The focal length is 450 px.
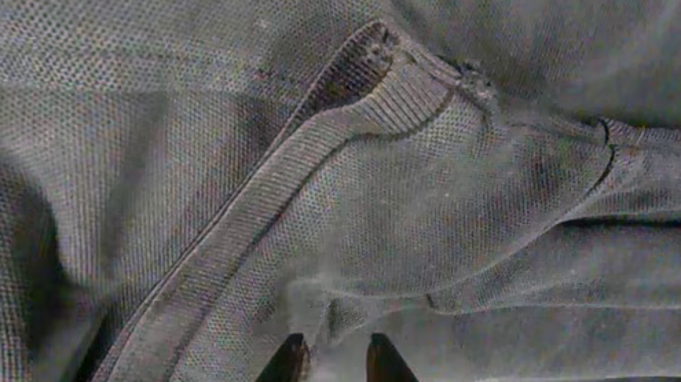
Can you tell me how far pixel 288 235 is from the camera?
0.108m

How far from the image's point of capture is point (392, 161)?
10.7cm

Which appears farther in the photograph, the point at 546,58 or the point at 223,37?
the point at 546,58

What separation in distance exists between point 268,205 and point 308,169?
0.041 ft

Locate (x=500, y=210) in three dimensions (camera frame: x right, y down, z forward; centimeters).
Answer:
(4.3, 0.5, 12.1)

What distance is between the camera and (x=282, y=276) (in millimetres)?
112

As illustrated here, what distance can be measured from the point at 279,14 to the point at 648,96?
110 millimetres

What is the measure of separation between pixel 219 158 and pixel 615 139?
10.8 centimetres

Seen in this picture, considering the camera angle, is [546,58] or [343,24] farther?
[546,58]

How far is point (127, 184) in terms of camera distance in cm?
10.0

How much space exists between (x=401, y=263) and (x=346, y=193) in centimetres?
2.9

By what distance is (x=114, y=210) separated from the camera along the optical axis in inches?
3.96

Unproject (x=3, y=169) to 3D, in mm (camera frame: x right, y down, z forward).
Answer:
(-70, -4, 92)

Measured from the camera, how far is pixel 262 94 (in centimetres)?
10.0

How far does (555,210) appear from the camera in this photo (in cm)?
12.1

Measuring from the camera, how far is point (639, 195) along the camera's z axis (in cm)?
13.3

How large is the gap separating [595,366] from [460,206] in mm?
97

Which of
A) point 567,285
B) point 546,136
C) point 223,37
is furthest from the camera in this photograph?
point 567,285

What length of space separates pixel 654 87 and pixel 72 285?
0.543 feet

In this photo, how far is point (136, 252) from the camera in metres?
0.106

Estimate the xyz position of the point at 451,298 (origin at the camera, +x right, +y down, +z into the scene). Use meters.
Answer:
(0.034, 0.033, 0.136)

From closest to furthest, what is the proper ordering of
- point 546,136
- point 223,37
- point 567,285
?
point 223,37 < point 546,136 < point 567,285

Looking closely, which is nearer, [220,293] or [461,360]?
[220,293]
